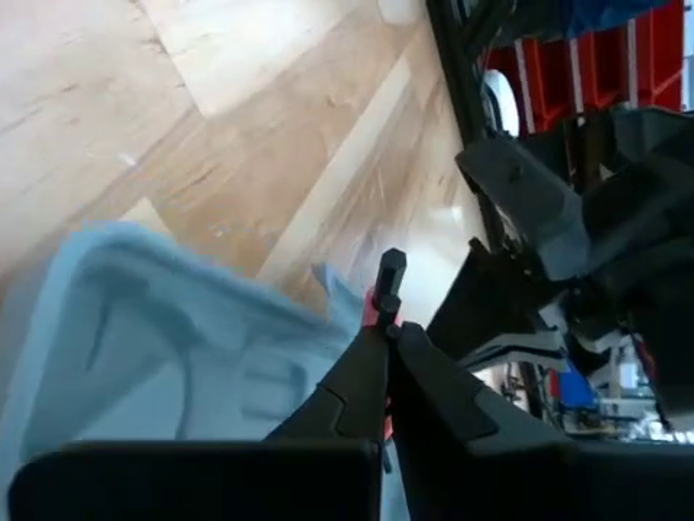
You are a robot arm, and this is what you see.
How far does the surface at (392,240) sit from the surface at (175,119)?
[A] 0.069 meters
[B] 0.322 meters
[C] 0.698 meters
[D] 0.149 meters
[D] 0.149 meters
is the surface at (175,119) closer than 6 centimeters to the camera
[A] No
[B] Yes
[A] No
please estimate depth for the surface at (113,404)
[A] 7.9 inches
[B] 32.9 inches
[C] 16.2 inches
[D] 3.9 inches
[D] 3.9 inches
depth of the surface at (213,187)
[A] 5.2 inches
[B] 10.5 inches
[A] 5.2 inches
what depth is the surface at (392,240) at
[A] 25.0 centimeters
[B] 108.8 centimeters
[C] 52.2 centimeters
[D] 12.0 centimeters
[A] 25.0 centimeters
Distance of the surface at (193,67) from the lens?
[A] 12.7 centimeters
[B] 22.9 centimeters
[A] 12.7 centimeters
